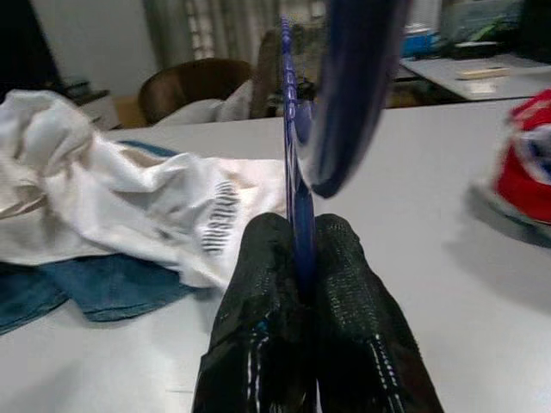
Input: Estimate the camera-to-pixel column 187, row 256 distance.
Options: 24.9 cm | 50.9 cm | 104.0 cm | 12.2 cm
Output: 24.9 cm
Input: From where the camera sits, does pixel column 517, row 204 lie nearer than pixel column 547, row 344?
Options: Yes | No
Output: No
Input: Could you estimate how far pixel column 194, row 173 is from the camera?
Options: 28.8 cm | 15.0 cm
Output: 28.8 cm
